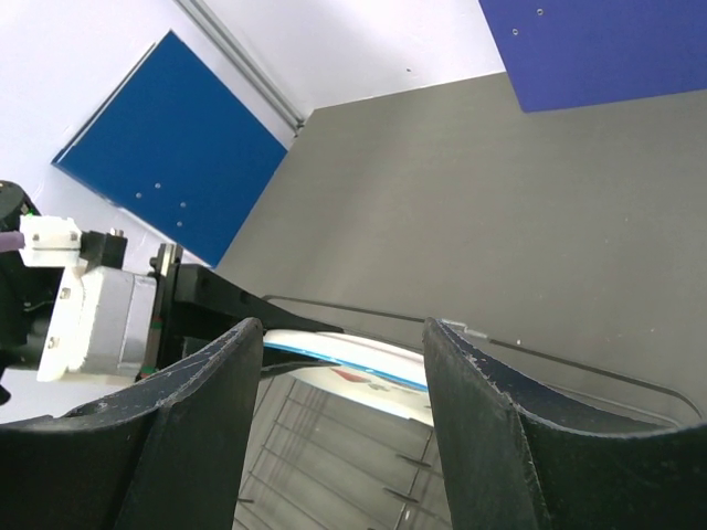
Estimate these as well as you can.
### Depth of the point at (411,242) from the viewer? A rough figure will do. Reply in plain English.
Approximately 56 centimetres.

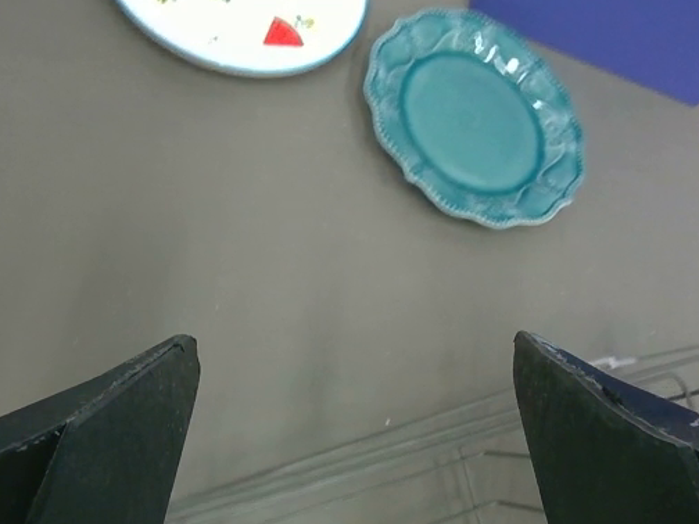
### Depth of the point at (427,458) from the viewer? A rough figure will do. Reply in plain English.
Approximately 36 centimetres.

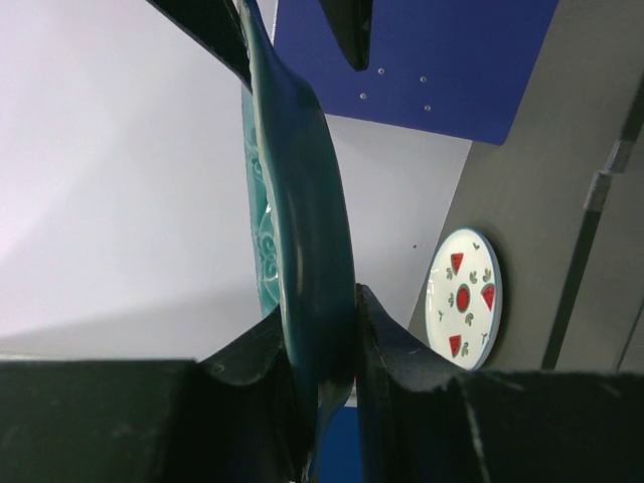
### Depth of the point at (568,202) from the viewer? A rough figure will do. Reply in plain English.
Approximately 39 centimetres.

